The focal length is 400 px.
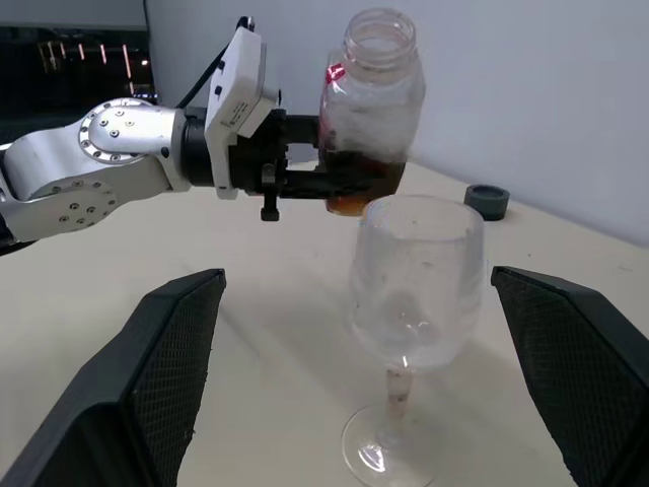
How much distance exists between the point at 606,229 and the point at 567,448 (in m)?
0.593

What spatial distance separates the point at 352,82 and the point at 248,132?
66mm

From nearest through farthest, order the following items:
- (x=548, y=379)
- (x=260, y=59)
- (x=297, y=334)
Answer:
1. (x=548, y=379)
2. (x=260, y=59)
3. (x=297, y=334)

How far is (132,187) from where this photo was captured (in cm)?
26.9

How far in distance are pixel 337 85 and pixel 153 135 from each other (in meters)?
0.123

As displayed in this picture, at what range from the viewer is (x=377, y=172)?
0.265m

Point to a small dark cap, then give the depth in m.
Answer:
(488, 199), 0.534 m

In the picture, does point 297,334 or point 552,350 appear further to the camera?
point 297,334

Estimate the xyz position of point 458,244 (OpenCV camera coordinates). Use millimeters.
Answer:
(61, -1, 170)

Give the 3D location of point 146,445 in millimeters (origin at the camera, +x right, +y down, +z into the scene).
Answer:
(-27, 31, 62)

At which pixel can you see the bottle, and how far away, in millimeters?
(374,108), 226 millimeters

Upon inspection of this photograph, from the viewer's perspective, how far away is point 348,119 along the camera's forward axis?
235 millimetres

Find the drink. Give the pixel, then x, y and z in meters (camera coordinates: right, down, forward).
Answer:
(383,177), at (0.046, -0.047, 0.267)

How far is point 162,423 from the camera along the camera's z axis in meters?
0.066

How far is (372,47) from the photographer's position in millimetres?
207

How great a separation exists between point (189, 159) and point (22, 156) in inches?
3.96

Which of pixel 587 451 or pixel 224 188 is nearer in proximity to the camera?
pixel 587 451

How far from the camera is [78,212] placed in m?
0.266

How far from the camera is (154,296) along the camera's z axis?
7.7cm

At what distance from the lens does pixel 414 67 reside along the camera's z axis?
21.4 cm
